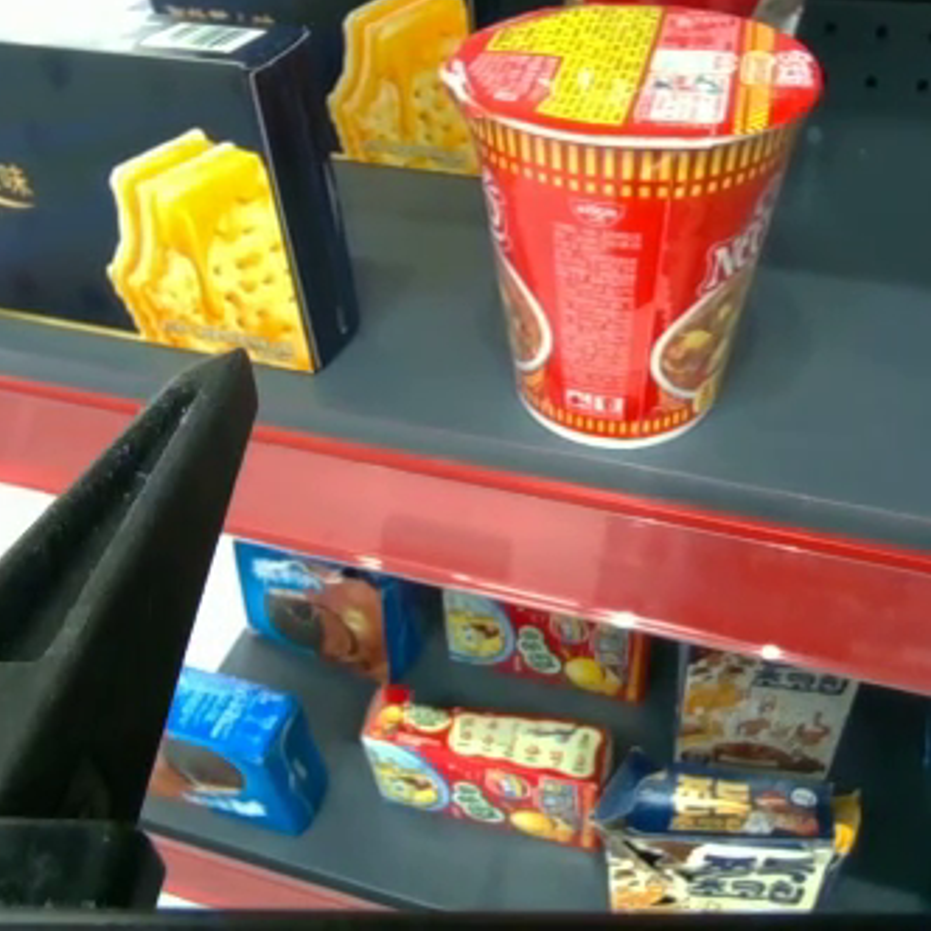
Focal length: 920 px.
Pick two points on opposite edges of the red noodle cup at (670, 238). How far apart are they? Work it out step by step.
Real span: about 11.3 cm
Edge pixels: (614, 8), (711, 405)
Span in the image = sqrt((711 - 614)^2 + (405 - 8)^2) = 409 px
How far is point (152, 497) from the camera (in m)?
0.10
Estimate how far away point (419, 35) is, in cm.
36.0
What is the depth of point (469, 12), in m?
0.35
